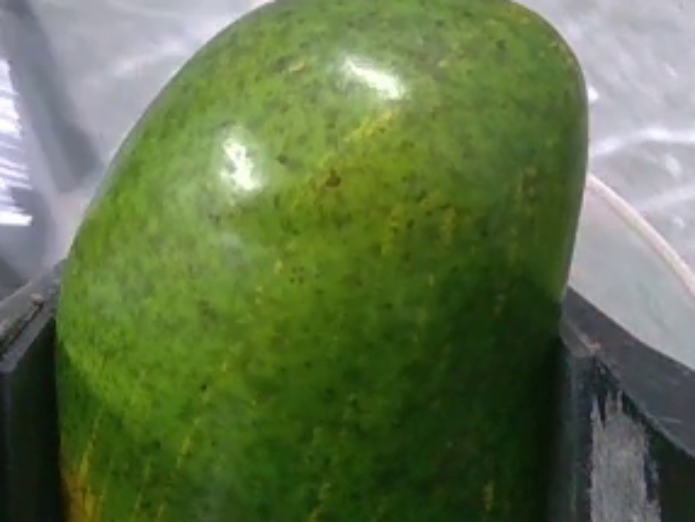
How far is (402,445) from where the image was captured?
0.327ft

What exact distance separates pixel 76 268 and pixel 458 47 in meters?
0.05

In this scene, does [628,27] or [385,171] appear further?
[628,27]

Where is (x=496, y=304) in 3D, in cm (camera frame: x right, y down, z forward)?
(1.6, 0.4, 10.1)

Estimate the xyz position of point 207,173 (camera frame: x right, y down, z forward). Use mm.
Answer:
(-14, -9, 97)

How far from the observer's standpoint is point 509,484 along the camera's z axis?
4.37 inches

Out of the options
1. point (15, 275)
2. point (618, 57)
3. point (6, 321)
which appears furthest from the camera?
point (618, 57)

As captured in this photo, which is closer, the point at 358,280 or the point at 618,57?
the point at 358,280

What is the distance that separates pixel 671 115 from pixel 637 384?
0.30m

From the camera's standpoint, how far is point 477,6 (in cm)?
10.4

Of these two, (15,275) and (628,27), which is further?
(628,27)

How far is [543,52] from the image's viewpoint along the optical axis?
0.11 meters

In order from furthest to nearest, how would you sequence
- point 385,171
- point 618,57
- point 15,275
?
point 618,57, point 15,275, point 385,171

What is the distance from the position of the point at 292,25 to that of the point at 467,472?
2.03 inches

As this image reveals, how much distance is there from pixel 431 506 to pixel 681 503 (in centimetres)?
3.5

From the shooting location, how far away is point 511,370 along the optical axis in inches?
4.17

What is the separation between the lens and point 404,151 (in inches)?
3.70

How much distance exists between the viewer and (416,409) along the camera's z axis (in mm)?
99

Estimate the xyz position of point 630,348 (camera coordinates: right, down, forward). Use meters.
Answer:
(0.031, 0.009, 0.107)

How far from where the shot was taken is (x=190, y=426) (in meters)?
0.10

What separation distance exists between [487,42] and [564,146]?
0.01 m

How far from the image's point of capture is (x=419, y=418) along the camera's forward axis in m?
0.10

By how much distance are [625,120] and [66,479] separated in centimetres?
30.9
